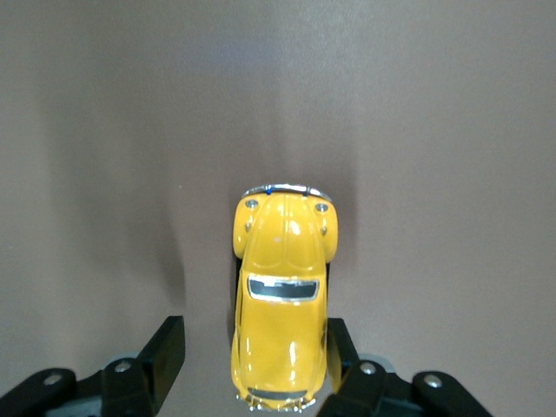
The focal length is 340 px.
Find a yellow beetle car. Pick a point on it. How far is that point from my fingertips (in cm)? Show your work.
Where the fingertips would meet: at (258, 332), depth ≈ 16.4 cm
Yellow beetle car: at (284, 221), depth ≈ 14.1 cm
Forward = object depth - fingertip depth = 14.1 - 16.4 = -2.3 cm
Right of the fingertips ≈ 1.3 cm
Down from the fingertips ≈ -5.5 cm
Straight-line distance = sqrt(forward^2 + right^2 + down^2) = sqrt((-2.3)^2 + 1.3^2 + (-5.5)^2) = 6.1 cm
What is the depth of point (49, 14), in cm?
14.8
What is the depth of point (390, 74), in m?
0.15
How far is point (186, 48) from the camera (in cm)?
15.1
